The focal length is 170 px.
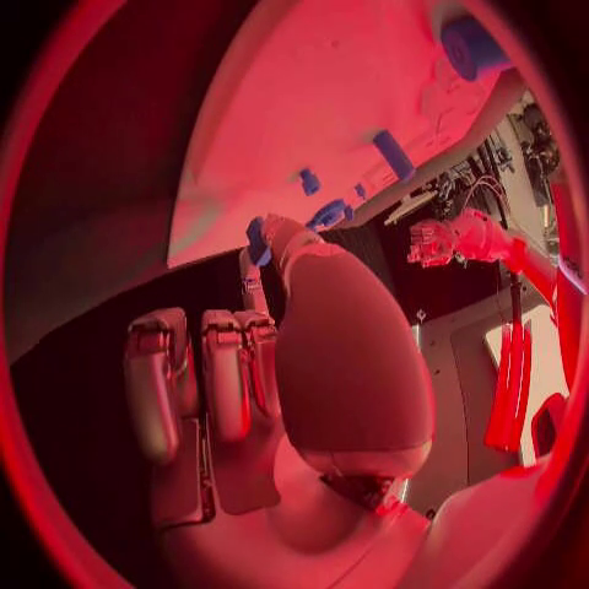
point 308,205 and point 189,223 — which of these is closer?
point 189,223

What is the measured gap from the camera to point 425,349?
1.94m

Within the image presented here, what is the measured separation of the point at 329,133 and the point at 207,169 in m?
0.07

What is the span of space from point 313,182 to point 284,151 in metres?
0.04

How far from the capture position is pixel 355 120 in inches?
3.04

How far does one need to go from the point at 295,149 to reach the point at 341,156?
0.06 metres

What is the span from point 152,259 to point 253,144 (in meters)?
0.13

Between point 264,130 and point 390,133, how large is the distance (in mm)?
131

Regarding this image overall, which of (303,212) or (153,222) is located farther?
(303,212)

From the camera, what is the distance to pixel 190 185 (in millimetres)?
82

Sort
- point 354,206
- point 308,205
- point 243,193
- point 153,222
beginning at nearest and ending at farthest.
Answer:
point 153,222
point 243,193
point 308,205
point 354,206

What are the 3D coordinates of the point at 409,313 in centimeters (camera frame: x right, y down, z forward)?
(197.7, 25.5, 231.5)

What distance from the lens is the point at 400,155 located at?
0.10 m

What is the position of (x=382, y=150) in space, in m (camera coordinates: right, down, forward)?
(0.077, -0.097, 0.105)

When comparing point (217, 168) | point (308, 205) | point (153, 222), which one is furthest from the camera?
point (308, 205)

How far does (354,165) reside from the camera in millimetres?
145

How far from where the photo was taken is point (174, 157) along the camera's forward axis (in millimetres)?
63

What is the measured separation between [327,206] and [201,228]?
19.1 centimetres

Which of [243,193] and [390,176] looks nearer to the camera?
[243,193]

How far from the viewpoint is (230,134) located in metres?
0.06

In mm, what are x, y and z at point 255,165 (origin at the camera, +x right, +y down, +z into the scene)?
(-20, -59, 82)

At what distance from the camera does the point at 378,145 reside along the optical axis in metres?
0.10

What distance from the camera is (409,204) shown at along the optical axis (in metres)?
1.23
